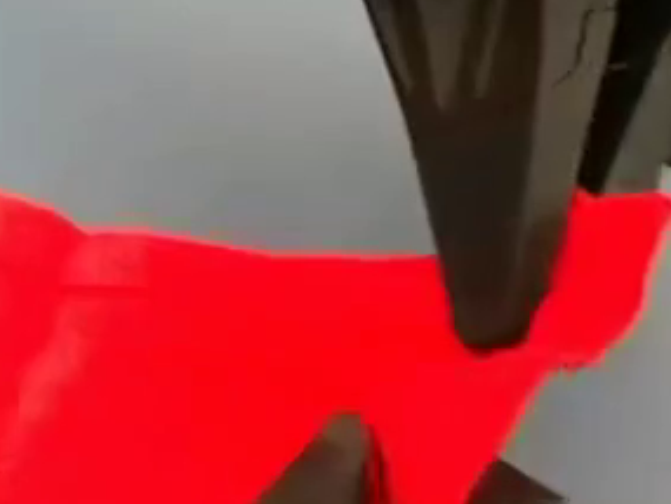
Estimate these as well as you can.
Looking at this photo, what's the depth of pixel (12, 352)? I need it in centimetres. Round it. 13 centimetres
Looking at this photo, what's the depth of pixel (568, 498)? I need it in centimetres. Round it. 14 centimetres
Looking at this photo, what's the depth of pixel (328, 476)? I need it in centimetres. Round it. 8 centimetres
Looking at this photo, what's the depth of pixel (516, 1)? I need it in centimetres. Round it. 10 centimetres
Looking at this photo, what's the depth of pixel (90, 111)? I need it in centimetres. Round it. 17 centimetres
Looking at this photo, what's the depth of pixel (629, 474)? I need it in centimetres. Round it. 14 centimetres
